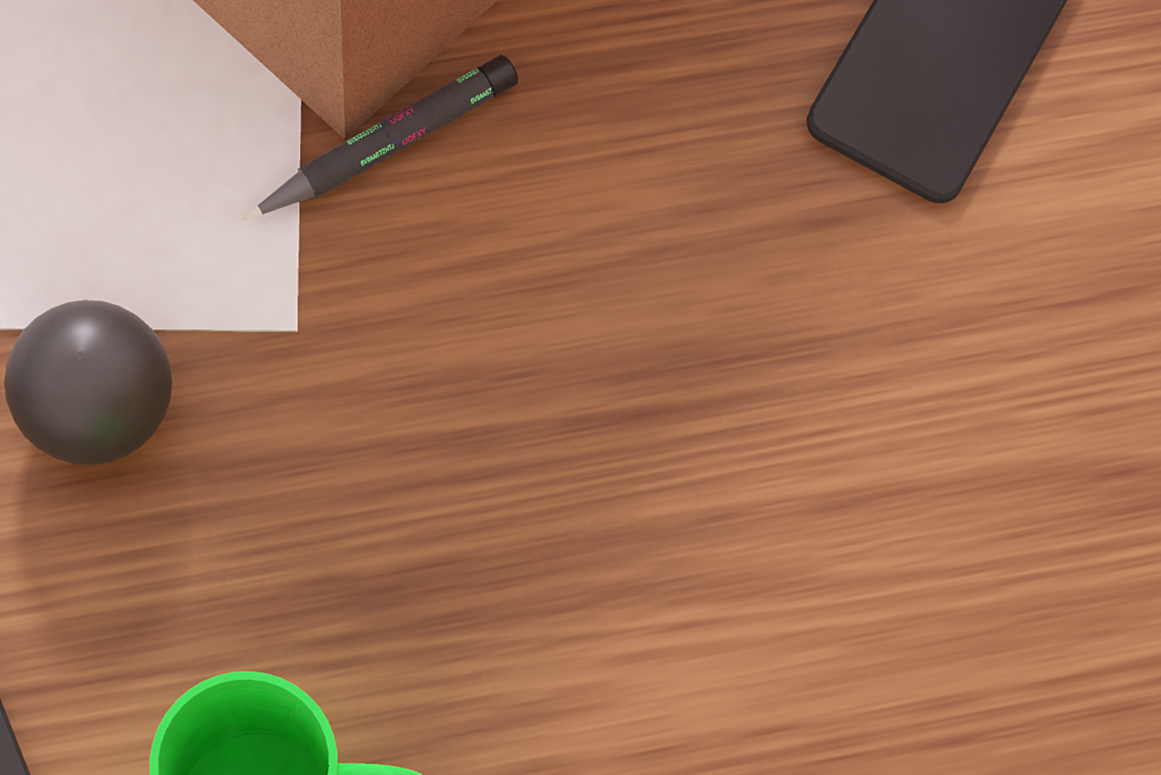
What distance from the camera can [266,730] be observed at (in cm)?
110.1

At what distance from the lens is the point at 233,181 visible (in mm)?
1186

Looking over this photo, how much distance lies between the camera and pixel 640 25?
1.224 metres

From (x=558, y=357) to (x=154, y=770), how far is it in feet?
0.887

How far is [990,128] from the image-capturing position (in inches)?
47.67

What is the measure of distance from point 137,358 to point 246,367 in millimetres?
73

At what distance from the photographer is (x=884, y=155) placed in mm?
1203

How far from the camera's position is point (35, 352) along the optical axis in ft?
3.589

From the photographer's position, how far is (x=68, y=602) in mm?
1126

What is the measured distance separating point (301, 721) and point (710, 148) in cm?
32.2

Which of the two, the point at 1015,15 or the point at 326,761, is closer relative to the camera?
the point at 326,761

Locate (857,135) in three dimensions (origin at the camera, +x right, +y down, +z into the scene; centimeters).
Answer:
(12.0, -10.9, 120.6)

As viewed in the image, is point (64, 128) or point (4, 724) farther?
point (64, 128)

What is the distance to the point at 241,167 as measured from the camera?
3.899ft

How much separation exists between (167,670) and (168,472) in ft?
0.273

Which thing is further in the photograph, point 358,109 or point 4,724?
point 358,109

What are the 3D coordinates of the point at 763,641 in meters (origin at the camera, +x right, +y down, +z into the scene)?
(0.075, 0.104, 1.140)
